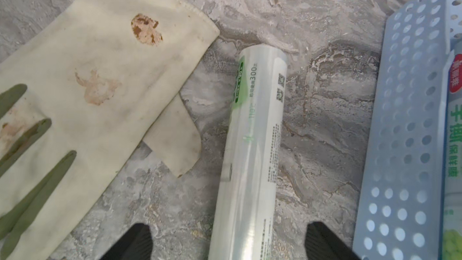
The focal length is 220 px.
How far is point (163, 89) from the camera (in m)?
0.205
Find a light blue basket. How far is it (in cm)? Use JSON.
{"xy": [445, 14], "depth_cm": 20.2}
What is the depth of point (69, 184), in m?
0.178
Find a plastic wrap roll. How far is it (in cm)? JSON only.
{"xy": [239, 256], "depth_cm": 15.9}
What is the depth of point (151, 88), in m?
0.203
